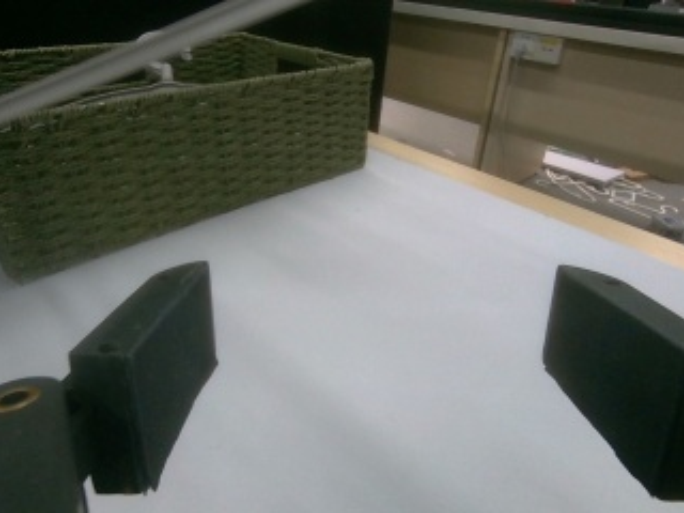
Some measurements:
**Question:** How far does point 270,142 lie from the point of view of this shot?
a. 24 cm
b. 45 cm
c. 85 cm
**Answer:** b

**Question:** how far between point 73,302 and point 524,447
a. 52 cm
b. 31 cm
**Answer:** b

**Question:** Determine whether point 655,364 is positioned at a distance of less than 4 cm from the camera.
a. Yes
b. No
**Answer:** b

